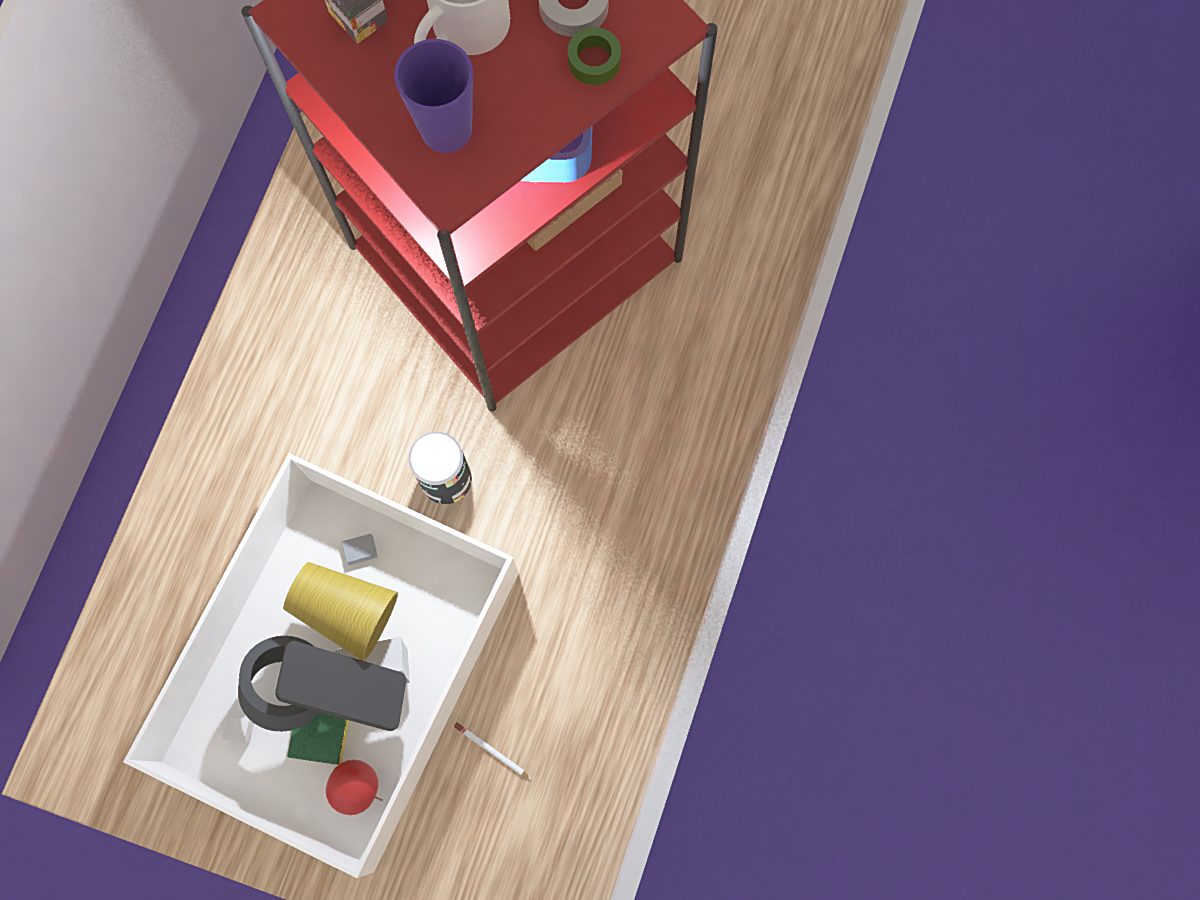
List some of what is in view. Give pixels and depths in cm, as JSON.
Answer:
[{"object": "cup", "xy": [437, 85], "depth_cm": 122.4}]

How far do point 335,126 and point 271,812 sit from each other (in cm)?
82.1

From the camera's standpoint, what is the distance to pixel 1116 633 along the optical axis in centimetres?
232.8

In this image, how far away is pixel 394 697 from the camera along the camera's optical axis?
1600mm

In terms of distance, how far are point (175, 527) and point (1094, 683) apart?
1519 millimetres

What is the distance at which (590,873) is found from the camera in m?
1.640

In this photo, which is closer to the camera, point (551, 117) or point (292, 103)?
point (551, 117)

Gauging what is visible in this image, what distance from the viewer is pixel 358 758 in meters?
1.670

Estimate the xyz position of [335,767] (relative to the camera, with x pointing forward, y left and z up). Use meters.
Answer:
(1.629, 0.316, -0.379)

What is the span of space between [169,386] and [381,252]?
0.920 meters

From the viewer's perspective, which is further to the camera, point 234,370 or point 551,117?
point 234,370

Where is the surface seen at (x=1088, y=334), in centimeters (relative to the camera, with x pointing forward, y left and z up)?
(245.9, -88.1, 20.8)

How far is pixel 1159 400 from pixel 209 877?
5.988ft

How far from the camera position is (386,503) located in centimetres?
163.0

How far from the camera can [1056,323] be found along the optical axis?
8.085 feet

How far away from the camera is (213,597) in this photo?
1601 millimetres

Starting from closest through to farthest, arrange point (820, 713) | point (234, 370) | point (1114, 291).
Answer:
point (234, 370) → point (820, 713) → point (1114, 291)

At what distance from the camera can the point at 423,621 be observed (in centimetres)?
171.1
